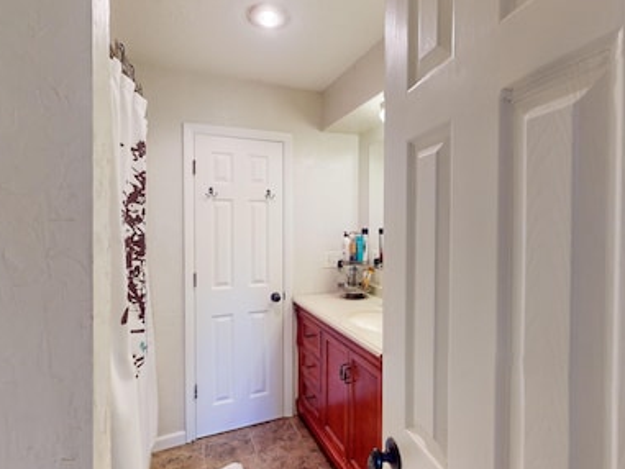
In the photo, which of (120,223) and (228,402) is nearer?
(120,223)

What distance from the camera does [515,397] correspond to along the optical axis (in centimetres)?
44

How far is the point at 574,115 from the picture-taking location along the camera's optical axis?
36cm

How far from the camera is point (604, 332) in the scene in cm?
34

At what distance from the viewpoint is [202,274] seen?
7.48 ft

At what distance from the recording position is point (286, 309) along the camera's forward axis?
2471 millimetres

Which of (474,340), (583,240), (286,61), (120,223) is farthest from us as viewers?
(286,61)

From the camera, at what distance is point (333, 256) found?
103 inches

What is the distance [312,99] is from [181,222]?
118cm

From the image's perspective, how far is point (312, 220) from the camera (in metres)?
2.54

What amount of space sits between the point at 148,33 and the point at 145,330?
1.39 meters

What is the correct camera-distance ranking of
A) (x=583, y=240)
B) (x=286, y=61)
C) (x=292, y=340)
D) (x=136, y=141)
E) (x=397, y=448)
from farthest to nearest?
(x=292, y=340), (x=286, y=61), (x=136, y=141), (x=397, y=448), (x=583, y=240)

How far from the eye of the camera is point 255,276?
240 centimetres

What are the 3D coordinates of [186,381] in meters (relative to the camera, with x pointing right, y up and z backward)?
(-0.76, -0.88, -2.25)

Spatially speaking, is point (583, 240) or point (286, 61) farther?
point (286, 61)

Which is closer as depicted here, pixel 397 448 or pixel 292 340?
pixel 397 448

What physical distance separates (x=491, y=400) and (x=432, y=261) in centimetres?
23

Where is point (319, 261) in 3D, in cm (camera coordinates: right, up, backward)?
(5, -19, -258)

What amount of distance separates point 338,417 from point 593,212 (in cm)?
181

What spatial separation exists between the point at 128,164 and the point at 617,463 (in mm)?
1482

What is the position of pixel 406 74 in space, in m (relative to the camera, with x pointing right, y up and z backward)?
(0.18, 0.31, -0.71)

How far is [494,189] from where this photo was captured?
1.52 feet

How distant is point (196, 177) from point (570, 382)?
214cm
